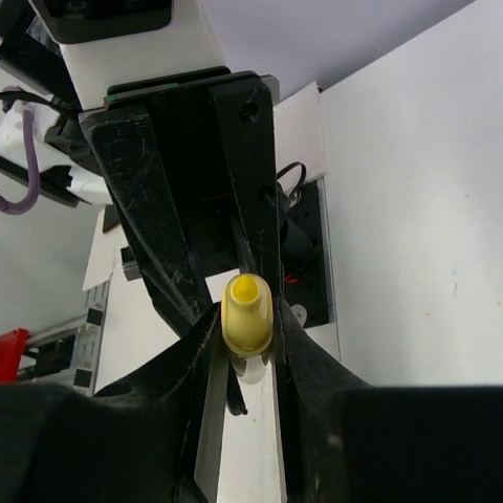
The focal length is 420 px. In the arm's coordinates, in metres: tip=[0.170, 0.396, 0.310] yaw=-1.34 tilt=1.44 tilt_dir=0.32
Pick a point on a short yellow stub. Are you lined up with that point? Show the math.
Short yellow stub: at (246, 290)
Spot straight below the gripper: (462, 415)
Offset right in the image ≈ 0.018 m, after correcting for the viewing angle (in raw pixels, the point is left of the landing spot)
Offset up in the image ≈ -0.008 m, after correcting for the viewing angle (in raw pixels, the point is above the landing spot)
Image right, in the arm's axes = (cos(yaw), sin(yaw)) = (cos(-1.34), sin(-1.34)) = (0.229, -0.973)
Image up, in the arm's axes = (-sin(yaw), cos(yaw)) = (0.973, 0.229)
Move = offset right × image right + offset up × image up = 0.018 × (0.229, -0.973) + (-0.008) × (0.973, 0.229) = (-0.004, -0.019) m
Goal = tip + move = (0.170, 0.396) + (-0.004, -0.019) = (0.166, 0.377) m
Length of the move = √((-0.004)² + (-0.019)²) = 0.019 m
Lined up (within 0.02 m)? 0.019 < 0.02, so yes
